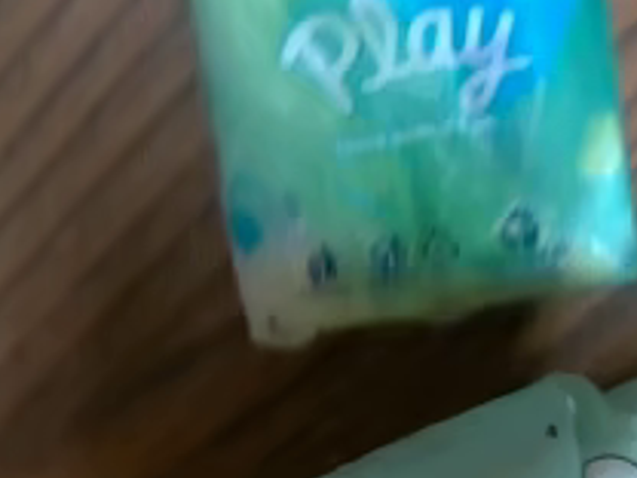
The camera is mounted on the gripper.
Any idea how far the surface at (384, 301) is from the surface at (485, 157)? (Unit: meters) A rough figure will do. It's about 0.02 m.
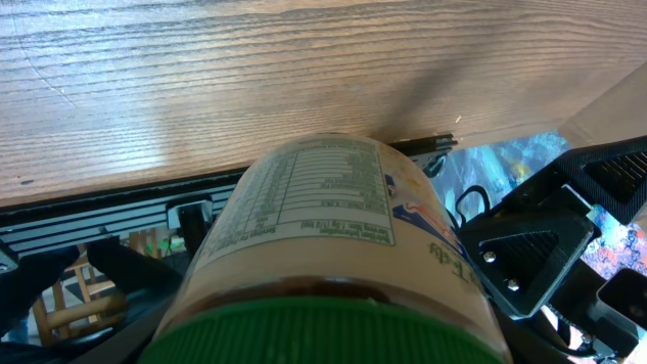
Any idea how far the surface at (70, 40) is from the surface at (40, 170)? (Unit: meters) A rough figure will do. It's about 0.13 m.
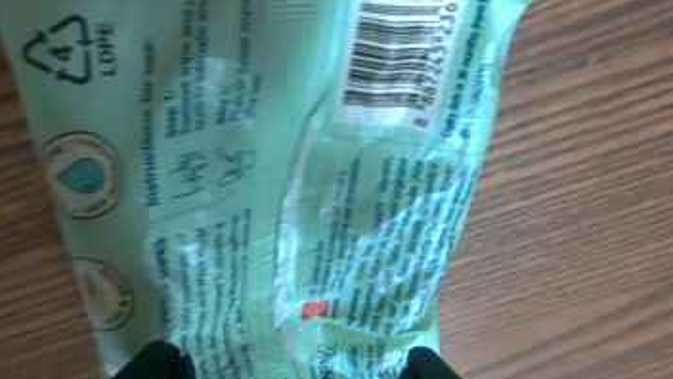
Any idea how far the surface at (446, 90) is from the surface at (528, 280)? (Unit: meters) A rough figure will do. It's about 0.09 m.
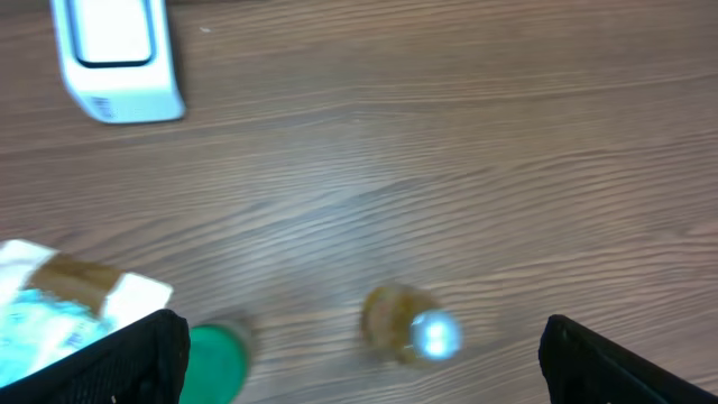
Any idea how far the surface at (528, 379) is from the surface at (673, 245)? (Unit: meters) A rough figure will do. It's about 0.26 m.
